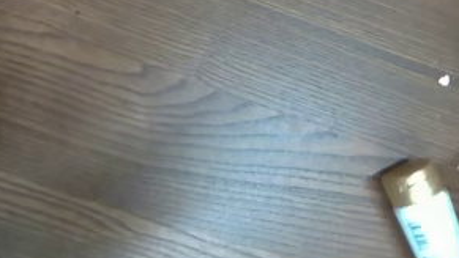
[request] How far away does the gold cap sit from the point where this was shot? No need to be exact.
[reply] Roughly 445 millimeters
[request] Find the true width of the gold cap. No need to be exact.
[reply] Roughly 49 millimeters
